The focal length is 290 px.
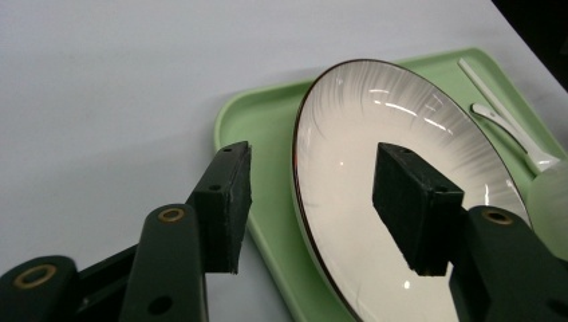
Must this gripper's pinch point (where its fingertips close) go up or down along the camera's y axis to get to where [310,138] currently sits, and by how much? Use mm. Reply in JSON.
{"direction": "up", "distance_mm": 20}

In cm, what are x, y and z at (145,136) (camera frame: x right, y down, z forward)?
(-6.9, -1.2, 14.4)

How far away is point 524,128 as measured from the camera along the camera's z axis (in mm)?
332

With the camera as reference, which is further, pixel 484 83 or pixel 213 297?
pixel 484 83

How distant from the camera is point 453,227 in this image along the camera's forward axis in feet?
0.24

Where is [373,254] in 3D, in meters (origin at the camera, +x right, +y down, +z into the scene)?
(0.052, 0.054, 0.170)

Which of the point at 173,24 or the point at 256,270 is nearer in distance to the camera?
the point at 256,270

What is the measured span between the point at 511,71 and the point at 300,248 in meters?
0.42

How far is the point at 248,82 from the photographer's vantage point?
0.19 meters

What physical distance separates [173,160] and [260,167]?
0.04 metres

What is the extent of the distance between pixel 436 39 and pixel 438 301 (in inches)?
11.43

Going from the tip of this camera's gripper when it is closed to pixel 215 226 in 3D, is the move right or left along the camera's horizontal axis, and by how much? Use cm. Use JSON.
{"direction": "left", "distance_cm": 2.7}

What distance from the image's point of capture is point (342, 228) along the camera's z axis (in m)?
0.17

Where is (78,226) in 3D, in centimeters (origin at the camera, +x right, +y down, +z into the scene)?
(-8.3, 2.6, 11.7)

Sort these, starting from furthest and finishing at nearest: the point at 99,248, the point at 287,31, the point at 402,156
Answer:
the point at 287,31 > the point at 99,248 > the point at 402,156

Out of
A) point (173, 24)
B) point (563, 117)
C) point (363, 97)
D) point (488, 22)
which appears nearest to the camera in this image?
point (173, 24)

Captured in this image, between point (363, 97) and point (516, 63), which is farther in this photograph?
point (516, 63)

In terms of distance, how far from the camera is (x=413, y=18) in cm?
33.3

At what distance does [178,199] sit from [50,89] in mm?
79

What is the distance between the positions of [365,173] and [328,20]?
14.7 centimetres

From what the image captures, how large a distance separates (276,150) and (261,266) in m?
0.07

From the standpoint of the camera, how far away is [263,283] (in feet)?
0.45

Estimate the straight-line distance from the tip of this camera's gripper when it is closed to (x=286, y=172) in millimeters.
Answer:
54

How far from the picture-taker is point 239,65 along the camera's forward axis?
0.19 m

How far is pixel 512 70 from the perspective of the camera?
1.313 ft

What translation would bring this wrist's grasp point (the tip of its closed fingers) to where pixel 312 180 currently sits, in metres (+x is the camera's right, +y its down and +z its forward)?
(0.007, 0.003, 0.052)

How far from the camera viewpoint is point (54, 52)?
0.14 metres
